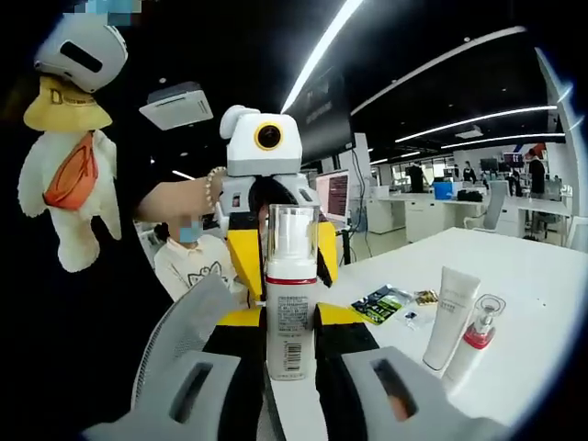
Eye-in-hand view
Under 100 cm from the camera, the dark sachet at pixel [384, 303]? Write 1 for yes and 0 for no.
1
the depth at the pump bottle at pixel [291, 294]?
about 9.9 cm
Give the depth of the point at [286, 214] relative to the camera.
about 10.0 cm
